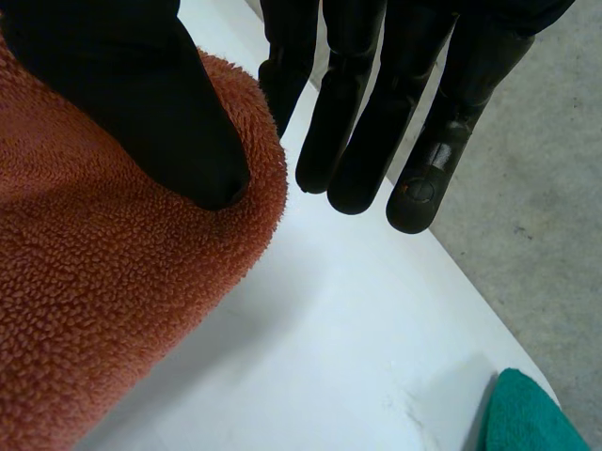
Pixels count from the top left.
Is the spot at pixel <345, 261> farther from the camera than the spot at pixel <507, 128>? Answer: No.
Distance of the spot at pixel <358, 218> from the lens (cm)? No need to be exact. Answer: 41 cm.
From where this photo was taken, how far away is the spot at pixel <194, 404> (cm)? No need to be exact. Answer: It's about 16 cm away.
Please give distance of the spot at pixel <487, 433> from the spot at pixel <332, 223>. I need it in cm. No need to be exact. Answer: Straight line: 21 cm.
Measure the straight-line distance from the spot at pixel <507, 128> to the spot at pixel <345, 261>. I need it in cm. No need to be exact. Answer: Approximately 37 cm.
